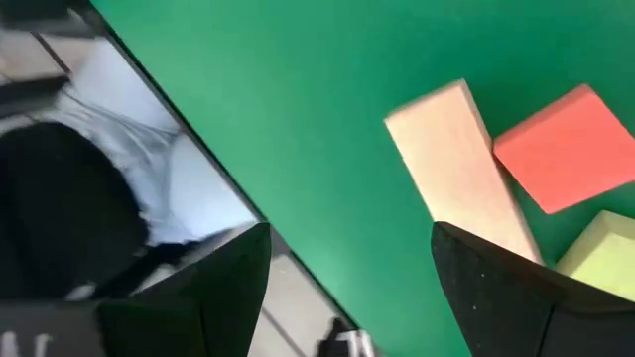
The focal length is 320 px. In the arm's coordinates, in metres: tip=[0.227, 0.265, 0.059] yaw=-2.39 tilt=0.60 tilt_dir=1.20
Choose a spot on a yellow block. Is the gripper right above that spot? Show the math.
Yellow block: pixel (596, 262)
Going straight down, the gripper lands at: (404, 162)
Error right in the image ~ 0.075 m
Error up in the image ~ -0.008 m
Image right, in the arm's axes = (cos(yaw), sin(yaw)) = (cos(-2.39), sin(-2.39)) = (-0.731, -0.683)
Image up, in the arm's axes = (-sin(yaw), cos(yaw)) = (0.683, -0.731)
Move = error right * image right + error up * image up = 0.075 * (-0.731, -0.683) + (-0.008) * (0.683, -0.731) = (-0.060, -0.045) m
Goal = tip + move = (0.227, 0.265) + (-0.060, -0.045) = (0.167, 0.220) m
Length of the move = sqrt((-0.060)**2 + (-0.045)**2) = 0.075 m
Lined up (within 0.02 m)? 0.075 >= 0.02, so no
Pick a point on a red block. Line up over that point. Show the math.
Red block: pixel (566, 152)
Going straight down, the gripper lands at: (404, 162)
Error right in the image ~ 0.053 m
Error up in the image ~ 0.027 m
Image right, in the arm's axes = (cos(yaw), sin(yaw)) = (cos(-2.39), sin(-2.39)) = (-0.731, -0.683)
Image up, in the arm's axes = (-sin(yaw), cos(yaw)) = (0.683, -0.731)
Move = error right * image right + error up * image up = 0.053 * (-0.731, -0.683) + 0.027 * (0.683, -0.731) = (-0.020, -0.056) m
Goal = tip + move = (0.227, 0.265) + (-0.020, -0.056) = (0.207, 0.209) m
Length of the move = sqrt((-0.020)**2 + (-0.056)**2) = 0.059 m
Lined up before the move (within 0.02 m)? 0.059 >= 0.02, so no
